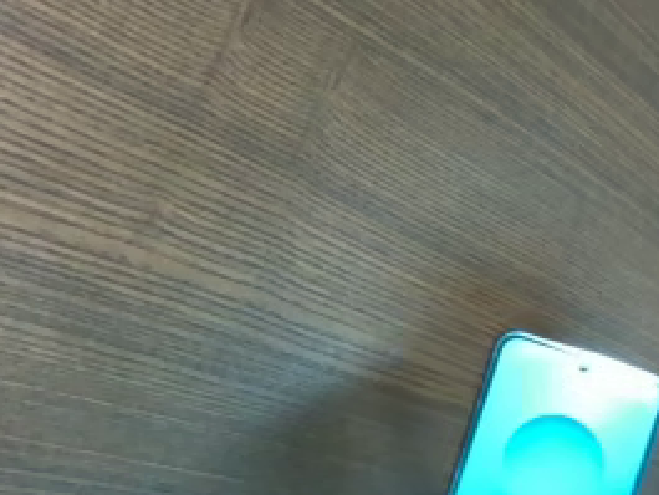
As seen in the photo, which lies farther from the camera: the spot at pixel 279,182 or the spot at pixel 525,207? Answer: The spot at pixel 525,207.
As seen in the photo, which lies farther from the camera: the spot at pixel 657,478 or the spot at pixel 307,486? Answer: The spot at pixel 657,478.
What distance separates the spot at pixel 307,486 from the spot at pixel 657,478 (cm)? Round it. Answer: 21 centimetres.
How far apart, point to point, are the spot at pixel 242,491 and the spot at pixel 309,125 (cm)? Round it. Answer: 12 centimetres.
In this picture, how far from the camera is the spot at pixel 461,152 (cm)? Round it. Answer: 30 centimetres.
